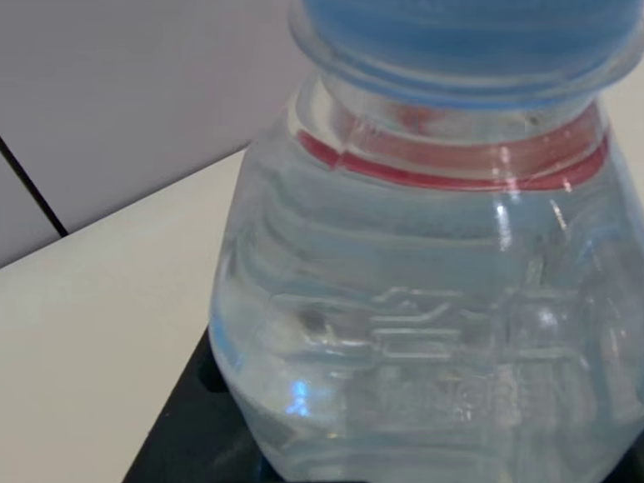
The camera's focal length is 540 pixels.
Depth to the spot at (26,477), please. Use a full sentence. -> The camera sees the spot at (26,477) at a depth of 21.6 centimeters.
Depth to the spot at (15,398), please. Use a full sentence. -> The camera sees the spot at (15,398) at a depth of 24.2 centimeters.
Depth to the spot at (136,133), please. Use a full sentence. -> The camera sees the spot at (136,133) at a depth of 29.2 centimeters.
